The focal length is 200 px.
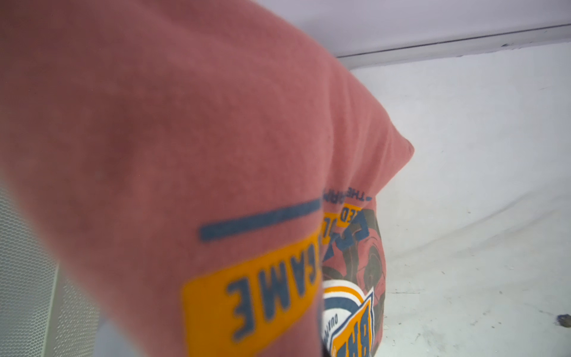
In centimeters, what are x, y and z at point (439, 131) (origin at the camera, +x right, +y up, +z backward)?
(19.0, 5.1, -24.0)

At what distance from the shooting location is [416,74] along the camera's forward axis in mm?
256

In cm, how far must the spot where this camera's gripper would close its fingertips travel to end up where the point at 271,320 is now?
4.0

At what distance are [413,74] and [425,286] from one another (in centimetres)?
24.1

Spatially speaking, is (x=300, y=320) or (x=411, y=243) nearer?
(x=300, y=320)

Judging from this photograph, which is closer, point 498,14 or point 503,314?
point 503,314

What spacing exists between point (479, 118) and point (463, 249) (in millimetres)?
140

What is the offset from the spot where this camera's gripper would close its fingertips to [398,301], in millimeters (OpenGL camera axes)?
(137, -86, -139)

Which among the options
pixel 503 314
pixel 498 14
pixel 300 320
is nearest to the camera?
pixel 300 320

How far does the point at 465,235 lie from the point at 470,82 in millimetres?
168

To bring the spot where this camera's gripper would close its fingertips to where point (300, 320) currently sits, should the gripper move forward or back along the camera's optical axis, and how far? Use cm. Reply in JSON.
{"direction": "back", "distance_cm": 3.2}

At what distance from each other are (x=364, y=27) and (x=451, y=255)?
0.905 feet

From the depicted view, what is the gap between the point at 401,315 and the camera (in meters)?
0.230

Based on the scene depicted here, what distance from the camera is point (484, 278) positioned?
212 mm

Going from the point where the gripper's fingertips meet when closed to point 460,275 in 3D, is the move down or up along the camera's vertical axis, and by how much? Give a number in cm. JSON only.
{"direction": "down", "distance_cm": 5.0}

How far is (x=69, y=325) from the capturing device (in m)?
0.167

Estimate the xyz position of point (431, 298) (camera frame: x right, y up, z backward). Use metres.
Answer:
(0.168, -0.128, -0.224)

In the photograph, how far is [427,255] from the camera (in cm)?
23.0

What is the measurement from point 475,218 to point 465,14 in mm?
218

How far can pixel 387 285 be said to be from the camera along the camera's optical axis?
0.782ft

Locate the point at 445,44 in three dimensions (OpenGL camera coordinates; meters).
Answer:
(0.213, 0.160, -0.258)

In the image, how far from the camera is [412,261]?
233mm

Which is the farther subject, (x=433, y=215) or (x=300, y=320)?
(x=433, y=215)

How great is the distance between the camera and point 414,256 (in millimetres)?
233

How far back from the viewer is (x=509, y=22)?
234 millimetres

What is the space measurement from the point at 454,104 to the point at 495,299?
0.203 metres

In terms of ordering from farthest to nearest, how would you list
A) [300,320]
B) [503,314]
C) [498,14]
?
[498,14] → [503,314] → [300,320]
